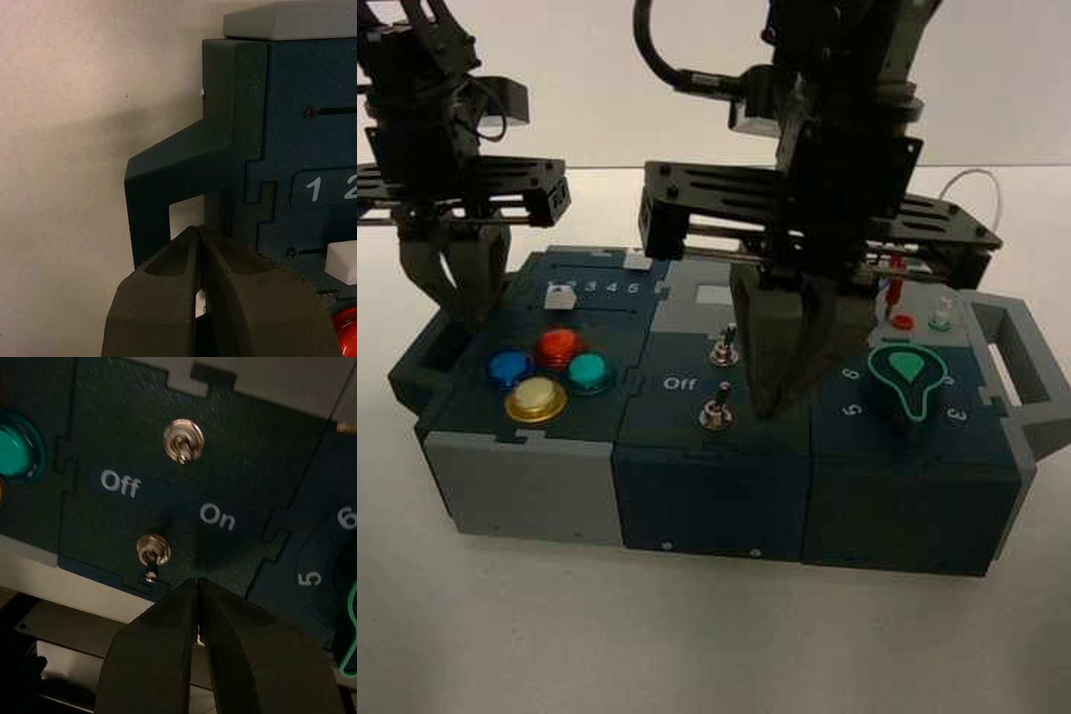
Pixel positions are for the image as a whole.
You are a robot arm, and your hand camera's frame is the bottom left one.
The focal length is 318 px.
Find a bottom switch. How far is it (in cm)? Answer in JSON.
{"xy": [153, 550], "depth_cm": 14.7}
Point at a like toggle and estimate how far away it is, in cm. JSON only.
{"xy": [183, 439], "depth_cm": 12.4}
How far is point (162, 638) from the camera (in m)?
0.082
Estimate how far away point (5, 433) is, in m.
0.132
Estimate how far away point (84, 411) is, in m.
0.129
